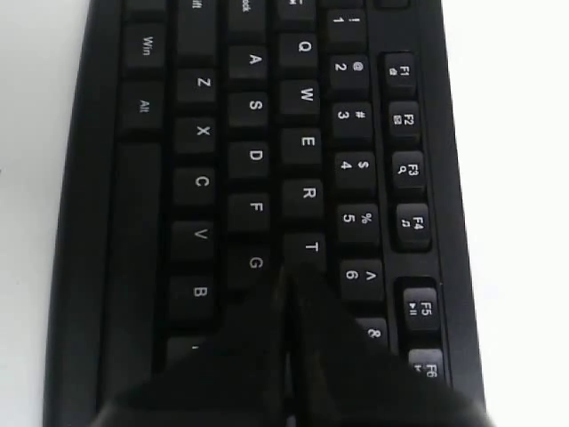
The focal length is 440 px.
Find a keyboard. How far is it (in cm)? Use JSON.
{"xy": [252, 137], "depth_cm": 16.0}
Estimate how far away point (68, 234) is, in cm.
15.6
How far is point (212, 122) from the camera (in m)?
0.160
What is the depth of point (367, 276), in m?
0.148
